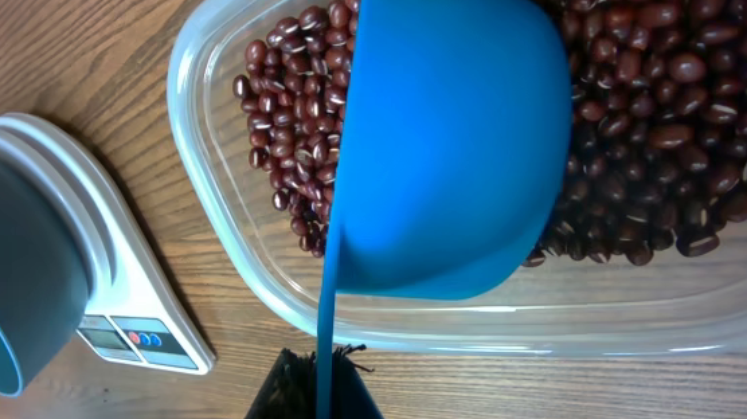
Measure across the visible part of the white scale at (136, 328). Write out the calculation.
True size ≈ 21.7 cm
Opposite edges: (4, 114), (168, 370)
Apparent size = sqrt((168 - 4)^2 + (370 - 114)^2) = 304 px
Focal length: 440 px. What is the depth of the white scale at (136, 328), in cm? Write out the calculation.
Distance from the camera = focal length * true size / apparent size = 440 * 21.7 / 304 = 31.4 cm
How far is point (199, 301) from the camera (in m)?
0.31
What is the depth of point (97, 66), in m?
0.25
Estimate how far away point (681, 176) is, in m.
0.10
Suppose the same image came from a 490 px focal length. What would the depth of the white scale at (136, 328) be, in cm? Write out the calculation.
Distance from the camera = focal length * true size / apparent size = 490 * 21.7 / 304 = 35.0 cm
